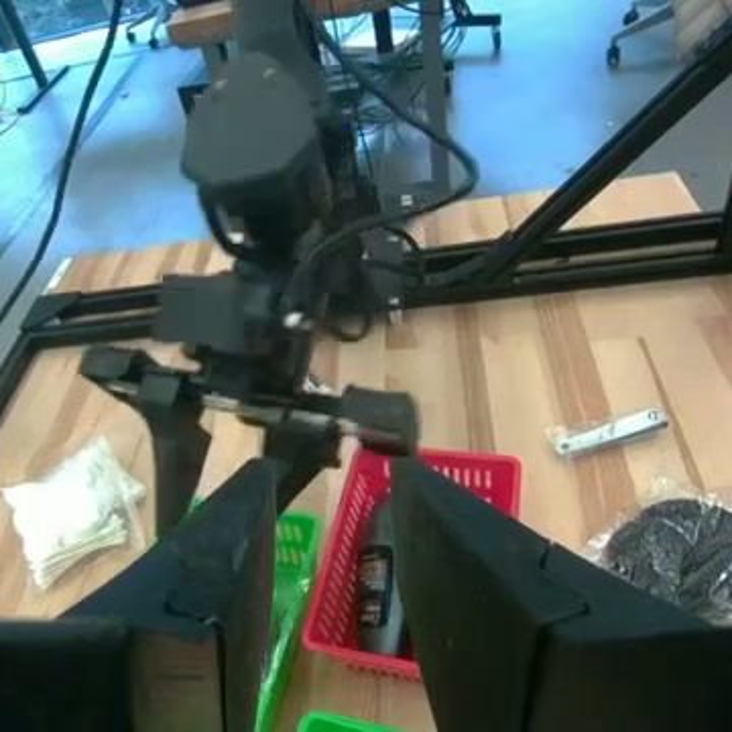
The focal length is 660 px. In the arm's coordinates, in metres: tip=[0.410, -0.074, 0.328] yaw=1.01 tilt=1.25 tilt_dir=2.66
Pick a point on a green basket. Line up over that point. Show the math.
Green basket: at (301, 541)
Going straight down, the gripper lands: below the image
Offset right in the image ≈ -0.065 m
Offset up in the image ≈ 0.203 m
Image right, in the arm's axes = (cos(yaw), sin(yaw)) = (cos(1.01), sin(1.01)) = (0.532, 0.847)
Image up, in the arm's axes = (-sin(yaw), cos(yaw)) = (-0.847, 0.532)
Move = offset right · image right + offset up · image up = -0.065 · (0.532, 0.847) + 0.203 · (-0.847, 0.532) = (-0.207, 0.053) m
Target = tip + move = (0.410, -0.074) + (-0.207, 0.053) = (0.203, -0.021) m
Length of the move = √((-0.207)² + 0.053²) = 0.214 m
Lined up before the move (within 0.02 m)? 0.214 ≥ 0.02, so no
